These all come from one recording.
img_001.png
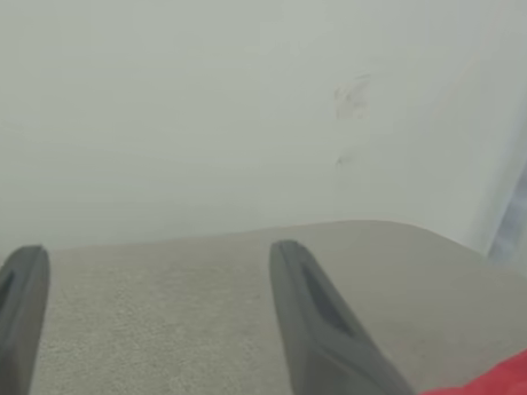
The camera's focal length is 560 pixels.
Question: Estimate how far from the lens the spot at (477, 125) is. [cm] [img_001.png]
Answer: Maybe 103.1 cm.

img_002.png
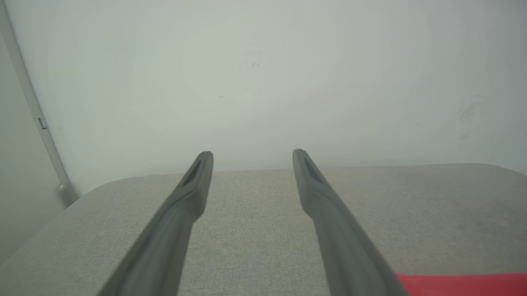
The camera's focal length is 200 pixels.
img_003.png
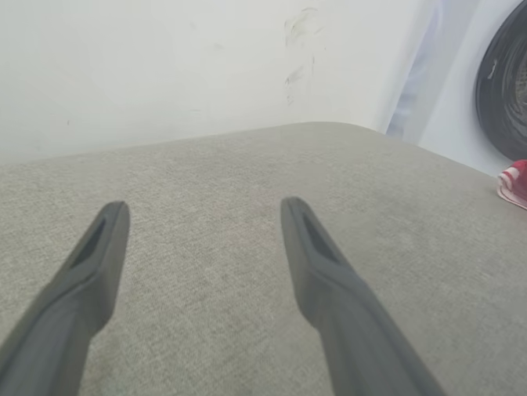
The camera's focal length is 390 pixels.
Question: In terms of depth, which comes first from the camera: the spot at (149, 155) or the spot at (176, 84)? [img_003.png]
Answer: The spot at (149, 155), by the look of it.

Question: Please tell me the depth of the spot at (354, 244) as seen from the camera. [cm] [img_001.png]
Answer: The depth is 59.0 cm.

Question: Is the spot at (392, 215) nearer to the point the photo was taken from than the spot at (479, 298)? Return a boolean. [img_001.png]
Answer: False

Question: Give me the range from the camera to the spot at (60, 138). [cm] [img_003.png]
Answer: The camera is 46.3 cm from the spot at (60, 138).

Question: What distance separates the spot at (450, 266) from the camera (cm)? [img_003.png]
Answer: 28.0 cm or so.

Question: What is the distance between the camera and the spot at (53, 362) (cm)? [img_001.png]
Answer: Roughly 30.7 cm from the viewpoint.

